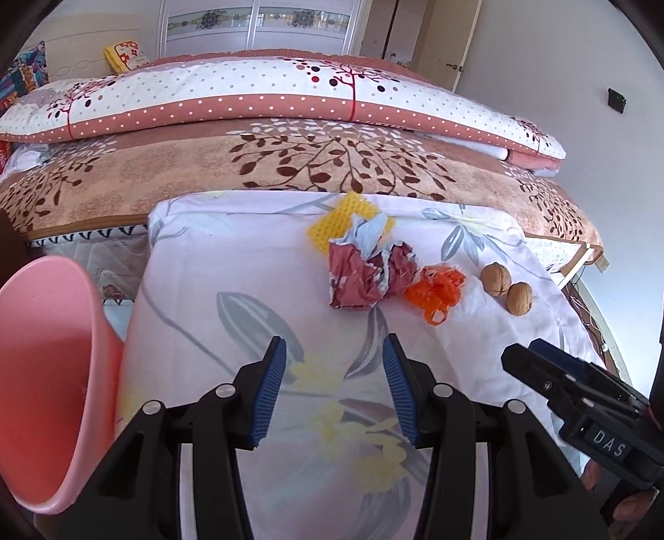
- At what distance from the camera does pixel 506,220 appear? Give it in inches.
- 13.6in
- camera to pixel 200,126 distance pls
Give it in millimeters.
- 371mm
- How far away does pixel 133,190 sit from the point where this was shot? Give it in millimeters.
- 252mm
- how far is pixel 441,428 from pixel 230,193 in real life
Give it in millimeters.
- 273mm
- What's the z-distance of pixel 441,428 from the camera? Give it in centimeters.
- 6.1cm
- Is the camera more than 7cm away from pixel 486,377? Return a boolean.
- True
